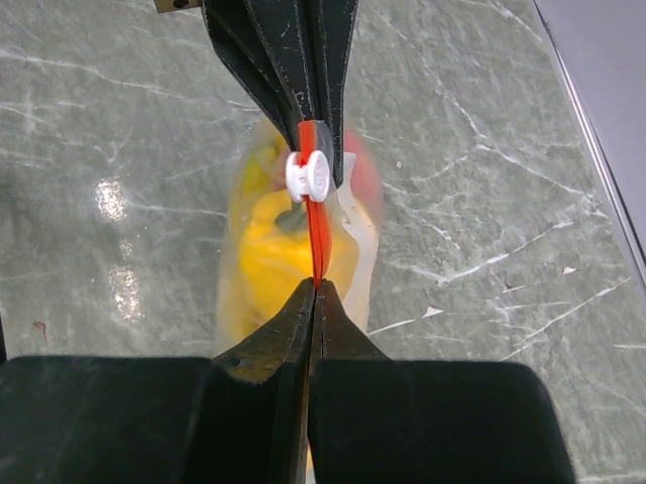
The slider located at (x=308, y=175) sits 119 millimeters from the camera.
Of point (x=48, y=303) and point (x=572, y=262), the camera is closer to point (x=48, y=303).
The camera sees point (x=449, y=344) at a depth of 448 millimeters.
